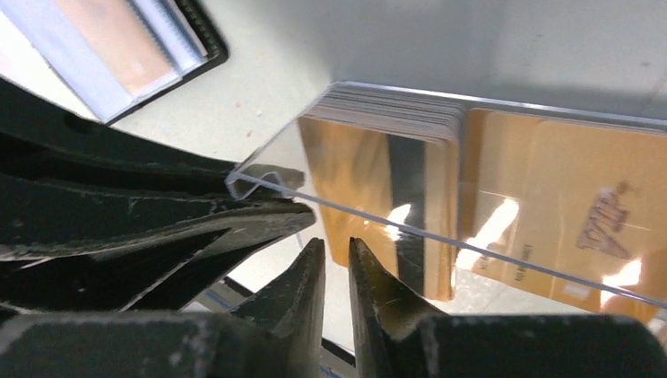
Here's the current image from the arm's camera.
The Euclidean distance from the surface at (338, 19) to the surface at (615, 133) measures 9.4 centimeters.
The surface at (338, 19) lies at roughly 13.7 centimeters from the camera.
In this image, the depth of the surface at (647, 235) is roughly 12.1 centimeters.
For the surface at (565, 38) versus the surface at (219, 27), closer to the camera is the surface at (565, 38).
